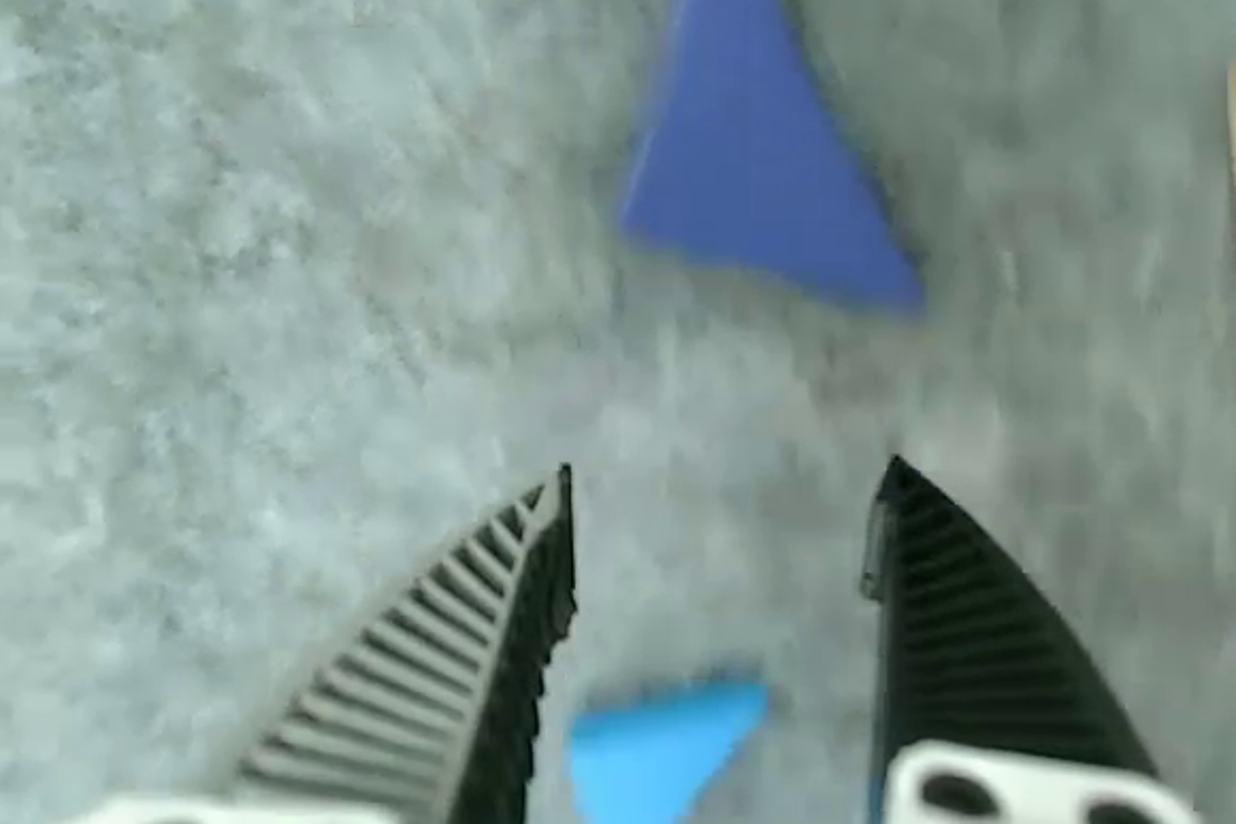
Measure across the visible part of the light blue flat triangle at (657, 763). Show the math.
Actual span ~ 2.2 cm
Opposite edges: (593, 712), (698, 796)
Apparent span = sqrt((698 - 593)**2 + (796 - 712)**2) = 134 px
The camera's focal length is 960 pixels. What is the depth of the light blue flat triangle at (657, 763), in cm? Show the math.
Distance = focal length * actual span / apparent span = 960 * 2.2 / 134 = 15.8 cm
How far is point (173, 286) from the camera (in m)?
0.144
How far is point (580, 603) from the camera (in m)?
0.163
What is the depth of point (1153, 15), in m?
0.139
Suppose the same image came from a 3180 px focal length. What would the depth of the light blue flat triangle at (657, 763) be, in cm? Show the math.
Distance = focal length * actual span / apparent span = 3180 * 2.2 / 134 = 52.2 cm
